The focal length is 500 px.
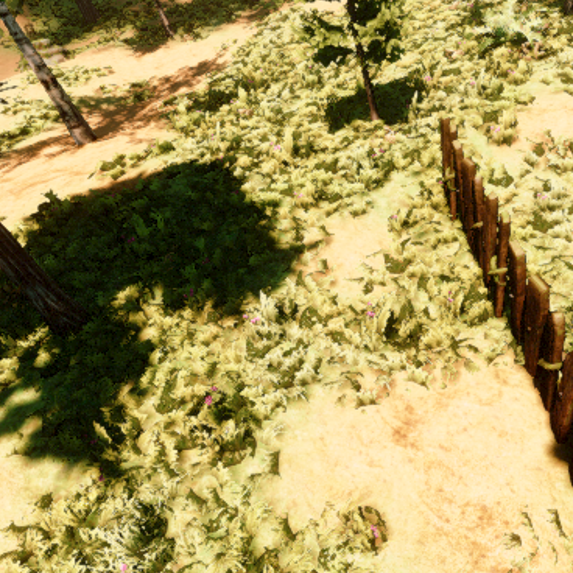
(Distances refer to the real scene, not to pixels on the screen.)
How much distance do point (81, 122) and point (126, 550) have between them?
9515 mm

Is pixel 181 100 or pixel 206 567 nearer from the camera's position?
pixel 206 567

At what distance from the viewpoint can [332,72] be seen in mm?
11426

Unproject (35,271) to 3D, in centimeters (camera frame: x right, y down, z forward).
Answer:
(-257, -14, 577)

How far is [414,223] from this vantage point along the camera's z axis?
6684mm

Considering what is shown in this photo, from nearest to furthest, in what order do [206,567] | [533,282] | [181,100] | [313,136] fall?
1. [533,282]
2. [206,567]
3. [313,136]
4. [181,100]

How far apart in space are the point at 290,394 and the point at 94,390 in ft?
6.93

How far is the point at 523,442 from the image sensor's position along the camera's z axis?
4.33 m

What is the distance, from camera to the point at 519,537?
12.5ft

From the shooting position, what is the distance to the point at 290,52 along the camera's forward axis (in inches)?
552

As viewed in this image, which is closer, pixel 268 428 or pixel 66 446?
pixel 268 428

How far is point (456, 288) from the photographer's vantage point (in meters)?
5.78

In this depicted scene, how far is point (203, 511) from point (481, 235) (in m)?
4.04

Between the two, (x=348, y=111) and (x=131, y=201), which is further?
(x=348, y=111)

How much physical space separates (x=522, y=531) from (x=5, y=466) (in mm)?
4852

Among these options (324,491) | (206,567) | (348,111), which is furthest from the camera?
(348,111)

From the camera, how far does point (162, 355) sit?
5.78 meters

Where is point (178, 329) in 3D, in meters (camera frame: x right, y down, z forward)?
(-1.19, 0.50, 6.02)

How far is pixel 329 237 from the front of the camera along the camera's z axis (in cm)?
683

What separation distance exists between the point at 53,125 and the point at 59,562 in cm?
1190

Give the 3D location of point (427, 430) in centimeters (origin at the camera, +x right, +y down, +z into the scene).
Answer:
(139, 142, 469)

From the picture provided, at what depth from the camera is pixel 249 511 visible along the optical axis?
444cm

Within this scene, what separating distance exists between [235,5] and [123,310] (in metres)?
15.8
